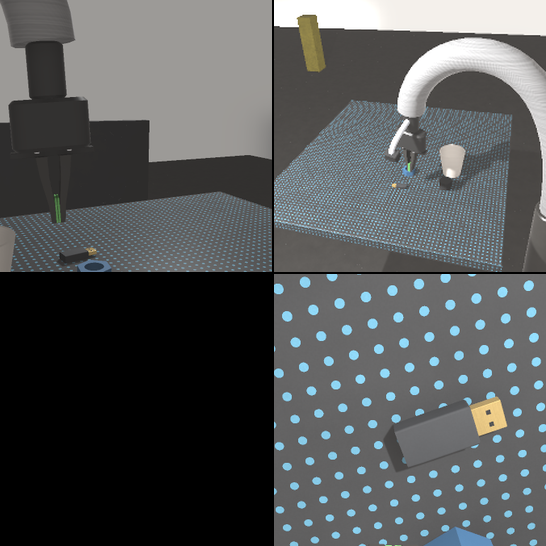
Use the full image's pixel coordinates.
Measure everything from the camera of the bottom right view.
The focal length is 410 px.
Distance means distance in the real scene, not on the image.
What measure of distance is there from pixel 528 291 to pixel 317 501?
11.9cm

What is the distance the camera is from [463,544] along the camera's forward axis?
0.176 m

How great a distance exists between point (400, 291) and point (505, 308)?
0.129 feet

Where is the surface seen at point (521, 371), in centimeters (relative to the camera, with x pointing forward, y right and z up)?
(16.2, 4.3, 1.5)

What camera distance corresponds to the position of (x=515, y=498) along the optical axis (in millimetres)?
184

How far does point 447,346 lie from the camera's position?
6.12 inches

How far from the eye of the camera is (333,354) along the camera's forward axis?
0.500 feet

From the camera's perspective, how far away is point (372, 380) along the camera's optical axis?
0.517 feet

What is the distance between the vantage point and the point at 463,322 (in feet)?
0.502

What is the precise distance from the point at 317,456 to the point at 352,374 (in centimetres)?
3.8

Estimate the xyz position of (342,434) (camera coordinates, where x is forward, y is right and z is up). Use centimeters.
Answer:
(16.5, -2.7, -1.0)

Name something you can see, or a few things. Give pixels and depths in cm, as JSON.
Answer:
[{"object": "plug", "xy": [447, 430], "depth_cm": 15.9}]

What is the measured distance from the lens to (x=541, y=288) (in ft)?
0.496

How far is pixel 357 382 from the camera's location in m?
0.157
